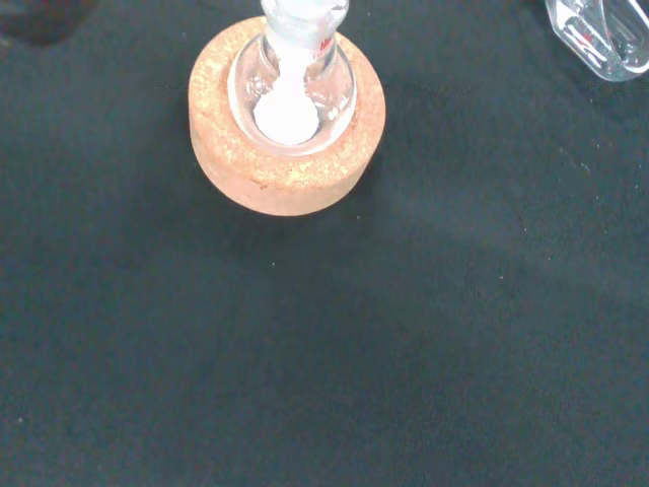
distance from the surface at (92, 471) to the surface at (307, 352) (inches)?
3.4

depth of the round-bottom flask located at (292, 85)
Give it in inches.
8.9

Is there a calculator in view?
No.

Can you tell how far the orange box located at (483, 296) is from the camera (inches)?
Not in view.

